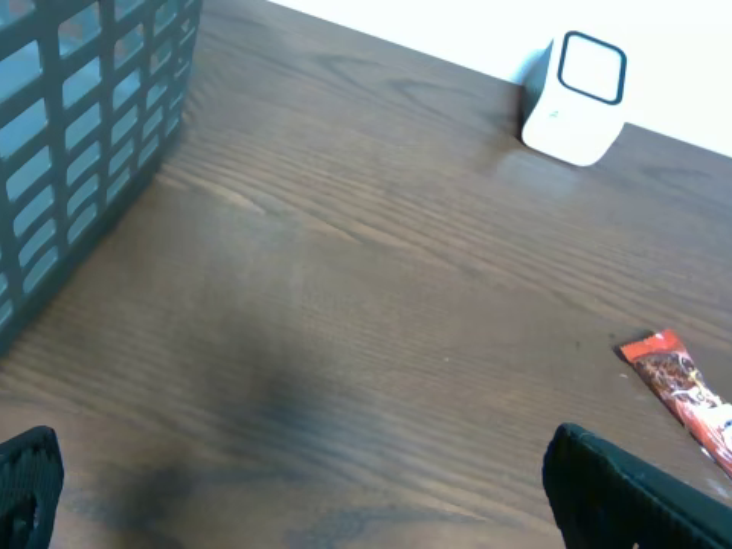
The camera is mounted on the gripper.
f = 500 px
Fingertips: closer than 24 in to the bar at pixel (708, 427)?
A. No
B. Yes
B. Yes
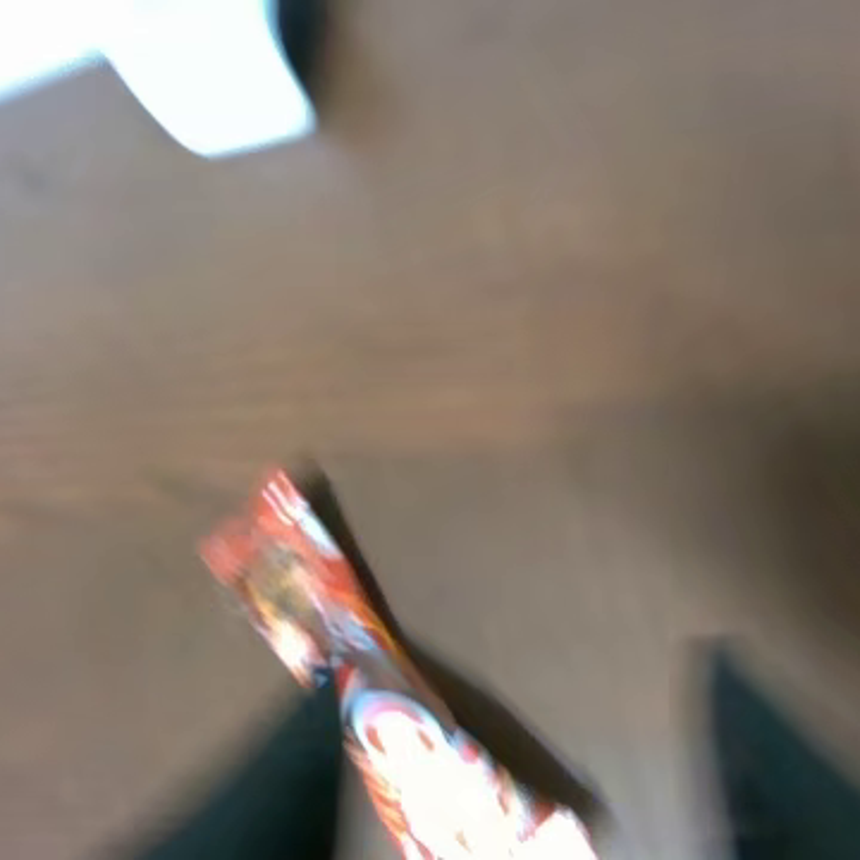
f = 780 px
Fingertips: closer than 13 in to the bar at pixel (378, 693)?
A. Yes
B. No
A. Yes
